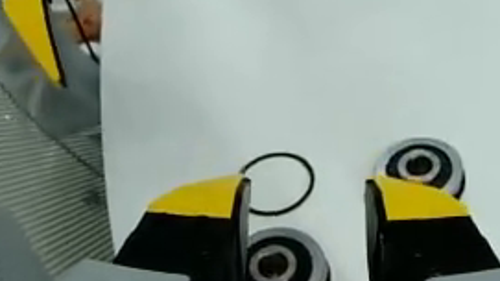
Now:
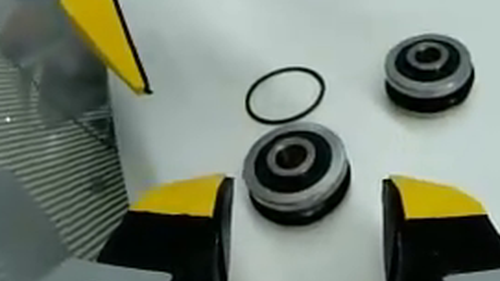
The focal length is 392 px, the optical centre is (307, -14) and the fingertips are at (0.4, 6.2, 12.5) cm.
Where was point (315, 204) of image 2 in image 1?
out of view
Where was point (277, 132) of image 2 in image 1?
[263, 234]
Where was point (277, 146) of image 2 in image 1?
[260, 253]
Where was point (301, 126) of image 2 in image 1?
[286, 231]
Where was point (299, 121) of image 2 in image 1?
[287, 217]
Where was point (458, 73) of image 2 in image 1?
[450, 182]
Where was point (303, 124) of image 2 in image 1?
[289, 227]
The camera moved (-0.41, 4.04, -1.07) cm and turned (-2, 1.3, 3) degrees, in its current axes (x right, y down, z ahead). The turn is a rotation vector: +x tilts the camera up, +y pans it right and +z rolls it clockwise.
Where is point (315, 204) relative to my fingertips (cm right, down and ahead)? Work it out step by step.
Same point in image 1: out of view, so can't triangulate
Depth: about 12.6 cm
Right of the camera: about 0.3 cm
Down from the camera: about 7.8 cm
Offset = (right, down, depth) - fingertips = (0.3, 7.8, 12.6) - (0.4, 6.2, 12.5) = (-0.1, 1.6, 0.1) cm
If I closed now, would that point be between the fingertips? maybe
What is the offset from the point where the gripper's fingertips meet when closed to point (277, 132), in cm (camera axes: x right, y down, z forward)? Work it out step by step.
Same point in image 1: (263, 234)
Lens distortion: too large to triangulate
Depth: about 15.8 cm
Right of the camera: about -1.3 cm
Down from the camera: about 6.2 cm
Offset = (right, down, depth) - fingertips = (-1.3, 6.2, 15.8) - (0.4, 6.2, 12.5) = (-1.7, 0.0, 3.3) cm
If I closed now, would that point be between the fingertips? no
